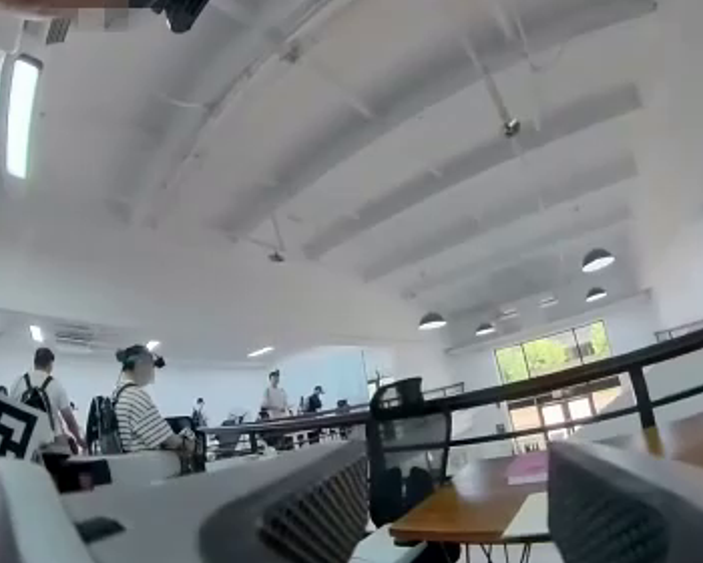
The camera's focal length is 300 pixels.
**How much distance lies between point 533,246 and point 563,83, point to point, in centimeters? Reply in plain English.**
Straight-line distance, point 533,246 to point 563,83: 323.7 cm.

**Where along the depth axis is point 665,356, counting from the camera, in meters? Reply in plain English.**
The camera sees point 665,356 at a depth of 0.724 m.

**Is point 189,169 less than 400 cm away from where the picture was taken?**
yes

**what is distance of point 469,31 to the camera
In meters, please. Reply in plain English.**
Along the camera's viewing axis, point 469,31 is 1.994 m out.

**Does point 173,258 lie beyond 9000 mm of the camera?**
no

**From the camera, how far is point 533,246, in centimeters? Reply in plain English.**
The distance from the camera to point 533,246 is 490.9 cm.

